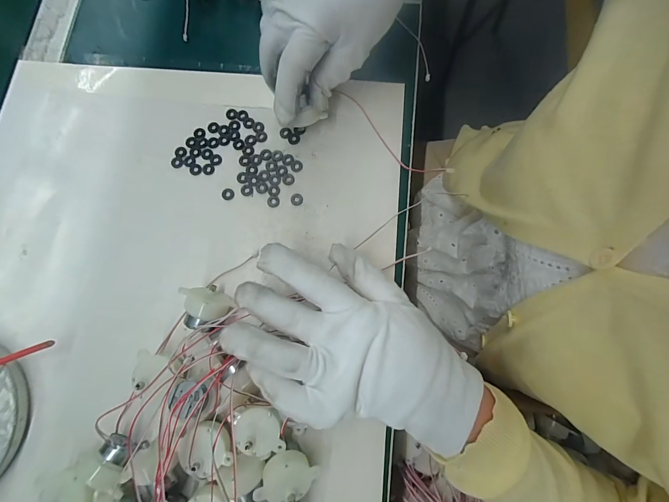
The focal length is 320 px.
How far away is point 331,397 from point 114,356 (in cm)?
18.2

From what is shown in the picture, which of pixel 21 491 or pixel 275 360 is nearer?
pixel 275 360

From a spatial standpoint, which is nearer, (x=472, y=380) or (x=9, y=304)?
(x=472, y=380)

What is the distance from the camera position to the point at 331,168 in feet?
0.926

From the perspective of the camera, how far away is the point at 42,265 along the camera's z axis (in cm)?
27.2

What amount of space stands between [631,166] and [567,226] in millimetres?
44

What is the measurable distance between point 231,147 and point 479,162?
0.268m

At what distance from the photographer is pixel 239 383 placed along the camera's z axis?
0.219 meters

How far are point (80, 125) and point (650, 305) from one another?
0.444 m

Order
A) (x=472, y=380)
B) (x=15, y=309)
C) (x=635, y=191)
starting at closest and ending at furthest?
(x=635, y=191) → (x=472, y=380) → (x=15, y=309)

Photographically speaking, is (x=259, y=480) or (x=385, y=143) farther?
(x=385, y=143)

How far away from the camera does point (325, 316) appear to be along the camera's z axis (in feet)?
0.698

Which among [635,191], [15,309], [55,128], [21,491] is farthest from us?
[55,128]

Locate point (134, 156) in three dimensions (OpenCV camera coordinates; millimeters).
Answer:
(-181, -85, 286)

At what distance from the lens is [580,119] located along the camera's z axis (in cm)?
19.4

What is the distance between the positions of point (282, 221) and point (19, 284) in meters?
0.230

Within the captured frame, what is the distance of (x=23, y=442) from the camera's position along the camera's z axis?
241 millimetres

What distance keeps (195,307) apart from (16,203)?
8.05 inches

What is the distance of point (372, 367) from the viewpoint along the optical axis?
0.200 m

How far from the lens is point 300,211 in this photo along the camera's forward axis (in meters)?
0.276

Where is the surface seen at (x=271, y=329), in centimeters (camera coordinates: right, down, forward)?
(-4.2, 5.2, 21.1)

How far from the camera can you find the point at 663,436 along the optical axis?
0.159 metres

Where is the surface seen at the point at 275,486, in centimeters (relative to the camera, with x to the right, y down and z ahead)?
(-4.0, 15.7, 21.0)
